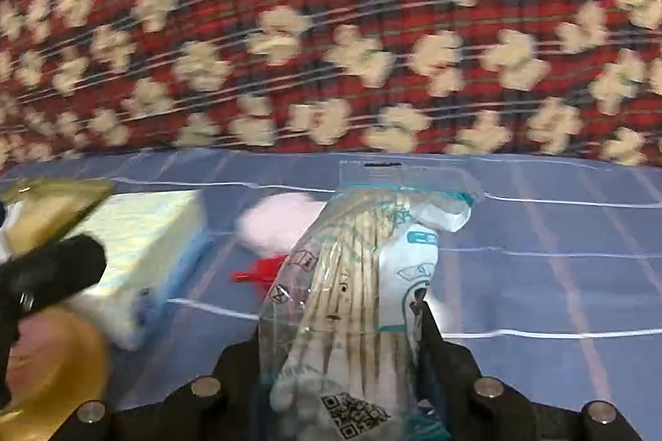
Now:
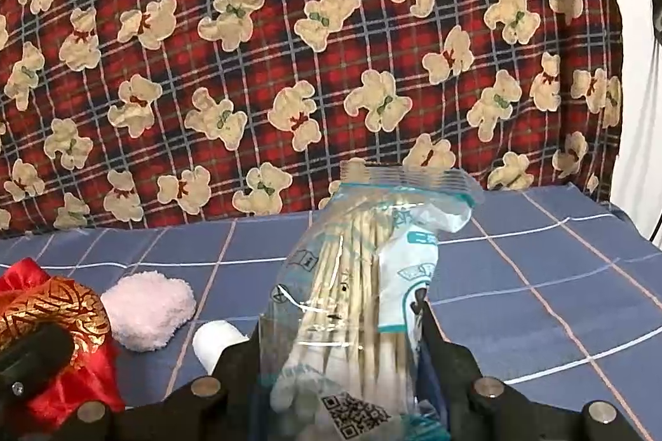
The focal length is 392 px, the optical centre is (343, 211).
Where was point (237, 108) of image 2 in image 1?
[381, 48]
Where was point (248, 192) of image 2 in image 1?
[382, 129]
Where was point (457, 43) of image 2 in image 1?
[590, 17]
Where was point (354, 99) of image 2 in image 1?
[491, 55]
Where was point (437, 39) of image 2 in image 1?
[574, 11]
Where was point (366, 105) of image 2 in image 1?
[502, 62]
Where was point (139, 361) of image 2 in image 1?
hidden
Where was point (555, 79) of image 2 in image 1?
out of view
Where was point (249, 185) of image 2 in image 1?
[383, 123]
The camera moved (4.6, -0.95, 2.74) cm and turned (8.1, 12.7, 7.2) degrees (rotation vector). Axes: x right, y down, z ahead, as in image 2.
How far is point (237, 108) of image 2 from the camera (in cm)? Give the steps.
Match in image 1: (381, 48)
Lens distortion: too large to triangulate
Estimated depth ≈ 42.2 cm
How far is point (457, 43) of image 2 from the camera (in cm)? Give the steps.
Match in image 1: (590, 17)
Lens distortion: too large to triangulate
Estimated depth ≈ 40.3 cm
